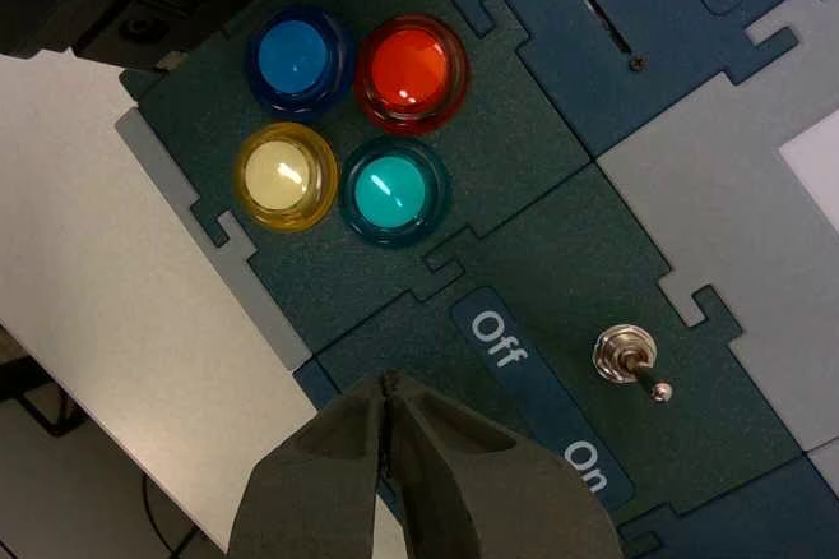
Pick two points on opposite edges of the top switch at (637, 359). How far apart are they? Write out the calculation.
Physical size ≈ 1.5 cm
Opposite edges: (627, 383), (648, 334)
Apparent size = √((648 − 627)² + (383 − 334)²) = 53 px
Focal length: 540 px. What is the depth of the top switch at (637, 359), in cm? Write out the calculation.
Depth = focal length × physical size ÷ apparent size = 540 × 1.5 ÷ 53 = 15.3 cm
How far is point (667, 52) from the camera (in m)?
0.14
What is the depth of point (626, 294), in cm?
15.0
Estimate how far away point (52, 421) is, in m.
0.52
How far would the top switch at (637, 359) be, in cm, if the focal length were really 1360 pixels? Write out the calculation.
Depth = focal length × physical size ÷ apparent size = 1360 × 1.5 ÷ 53 = 38.5 cm
